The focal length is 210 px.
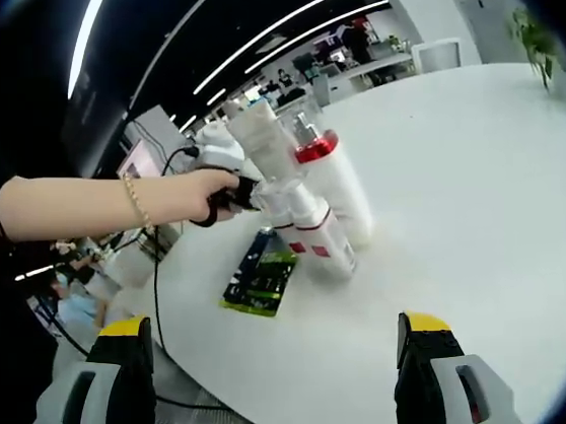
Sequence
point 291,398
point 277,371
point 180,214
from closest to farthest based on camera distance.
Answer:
point 291,398 → point 277,371 → point 180,214

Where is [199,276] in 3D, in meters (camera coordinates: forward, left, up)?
(0.396, 0.168, -0.129)

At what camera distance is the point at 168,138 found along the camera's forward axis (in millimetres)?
3823

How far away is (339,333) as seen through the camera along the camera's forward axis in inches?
6.68

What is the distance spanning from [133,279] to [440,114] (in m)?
2.073

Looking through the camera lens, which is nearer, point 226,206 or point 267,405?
point 267,405

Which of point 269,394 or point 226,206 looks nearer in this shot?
point 269,394

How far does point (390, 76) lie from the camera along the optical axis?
8.206 ft

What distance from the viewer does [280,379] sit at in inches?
6.17

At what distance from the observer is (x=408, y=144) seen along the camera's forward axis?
13.35 inches

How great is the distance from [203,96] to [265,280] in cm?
552.5

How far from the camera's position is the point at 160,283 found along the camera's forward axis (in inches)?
19.01

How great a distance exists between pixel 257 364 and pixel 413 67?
3.621m

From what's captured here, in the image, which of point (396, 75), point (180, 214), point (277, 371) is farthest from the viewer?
point (396, 75)

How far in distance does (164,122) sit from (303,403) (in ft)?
16.171

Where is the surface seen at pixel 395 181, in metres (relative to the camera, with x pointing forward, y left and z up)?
(0.288, -0.167, 0.048)

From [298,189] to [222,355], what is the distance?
0.703 ft

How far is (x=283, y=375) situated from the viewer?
6.27 inches

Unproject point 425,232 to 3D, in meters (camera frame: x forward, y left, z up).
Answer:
(0.195, -0.154, -0.020)

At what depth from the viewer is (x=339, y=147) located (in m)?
0.185

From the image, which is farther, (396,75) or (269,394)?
(396,75)

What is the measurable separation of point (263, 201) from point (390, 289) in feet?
0.479

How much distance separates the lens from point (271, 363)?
177 millimetres
